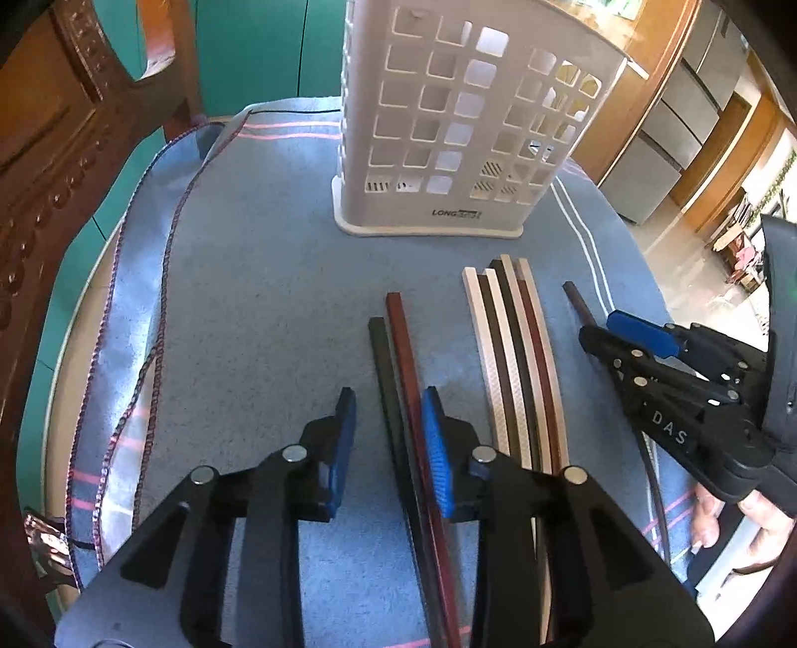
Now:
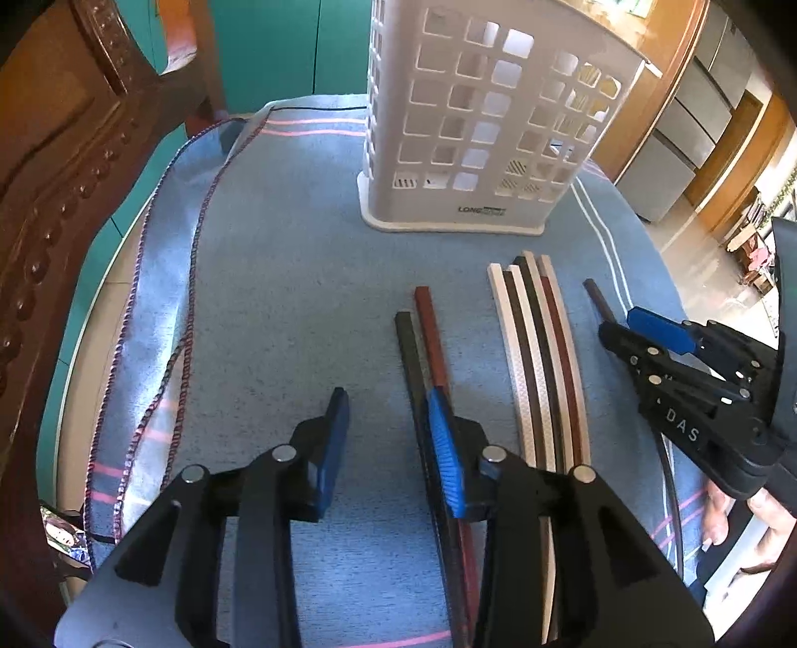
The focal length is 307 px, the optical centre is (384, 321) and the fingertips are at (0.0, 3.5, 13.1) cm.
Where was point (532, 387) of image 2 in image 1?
[507, 392]
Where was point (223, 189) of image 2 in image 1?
[197, 194]
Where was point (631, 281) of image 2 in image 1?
[613, 284]
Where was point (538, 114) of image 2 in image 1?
[513, 115]
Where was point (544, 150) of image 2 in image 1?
[520, 151]
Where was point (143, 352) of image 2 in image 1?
[118, 360]
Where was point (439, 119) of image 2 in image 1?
[410, 121]
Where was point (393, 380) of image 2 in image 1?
[365, 387]
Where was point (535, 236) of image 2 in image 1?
[513, 239]
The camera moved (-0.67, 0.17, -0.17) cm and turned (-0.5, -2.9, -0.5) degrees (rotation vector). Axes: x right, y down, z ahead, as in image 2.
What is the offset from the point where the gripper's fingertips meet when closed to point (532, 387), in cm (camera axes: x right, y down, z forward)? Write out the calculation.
Same point in image 1: (507, 392)
Lens distortion: too large to triangulate
Depth ~ 13.8 cm
Right of the camera ~ 7.4 cm
Down from the camera ~ 3.3 cm
From the fingertips = (right, down, depth) - fingertips = (7.4, 3.3, 13.8) - (0.0, 3.5, 13.1) = (7.4, -0.2, 0.7) cm
Would the fingertips close on that exact spot? no
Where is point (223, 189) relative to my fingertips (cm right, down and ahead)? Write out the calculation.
Same point in image 1: (197, 194)
Lens distortion: too large to triangulate
Depth ~ 15.6 cm
Right of the camera ~ -9.9 cm
Down from the camera ~ -8.1 cm
From the fingertips = (right, down, depth) - fingertips = (-9.9, -8.1, 15.6) - (0.0, 3.5, 13.1) = (-9.9, -11.6, 2.5) cm
Would the fingertips close on that exact spot? no
